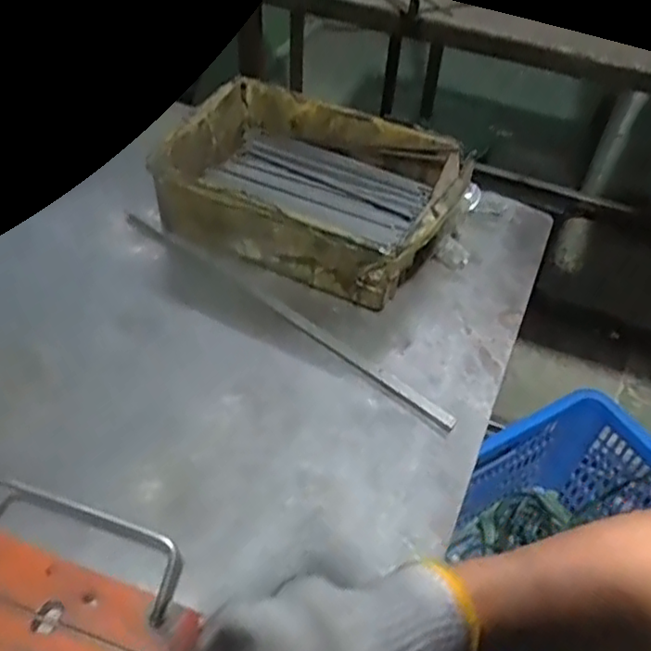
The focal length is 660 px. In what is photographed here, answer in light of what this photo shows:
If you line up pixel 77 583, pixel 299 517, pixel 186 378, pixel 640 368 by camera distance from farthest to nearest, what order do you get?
pixel 640 368 → pixel 186 378 → pixel 299 517 → pixel 77 583

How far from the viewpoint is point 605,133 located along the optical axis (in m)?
1.655

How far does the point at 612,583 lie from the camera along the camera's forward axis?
1.052 feet

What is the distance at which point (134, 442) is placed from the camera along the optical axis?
45.7cm

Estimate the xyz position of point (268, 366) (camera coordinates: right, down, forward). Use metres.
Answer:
(-0.045, 0.032, 0.516)

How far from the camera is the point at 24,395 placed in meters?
0.473

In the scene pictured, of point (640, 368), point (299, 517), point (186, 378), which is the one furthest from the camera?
point (640, 368)

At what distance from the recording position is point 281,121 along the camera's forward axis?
2.183ft

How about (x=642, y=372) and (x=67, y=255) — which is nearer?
(x=67, y=255)

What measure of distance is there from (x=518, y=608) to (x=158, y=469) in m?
0.254

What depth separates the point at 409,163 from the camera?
635 millimetres

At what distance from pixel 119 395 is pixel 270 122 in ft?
1.101

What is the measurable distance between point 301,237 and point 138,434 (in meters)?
0.201

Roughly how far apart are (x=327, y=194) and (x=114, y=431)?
0.946 feet

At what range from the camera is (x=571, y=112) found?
164.3cm

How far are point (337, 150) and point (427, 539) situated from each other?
0.392 meters

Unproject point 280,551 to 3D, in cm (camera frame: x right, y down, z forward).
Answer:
(-2.9, 14.7, 42.8)

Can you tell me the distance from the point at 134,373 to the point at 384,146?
0.321 meters

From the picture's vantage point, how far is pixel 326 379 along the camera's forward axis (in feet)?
1.688

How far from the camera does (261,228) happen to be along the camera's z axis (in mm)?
552

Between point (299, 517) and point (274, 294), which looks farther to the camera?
point (274, 294)

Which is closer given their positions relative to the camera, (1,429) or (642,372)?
(1,429)

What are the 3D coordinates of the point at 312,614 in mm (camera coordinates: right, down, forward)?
(-5, 112, 255)
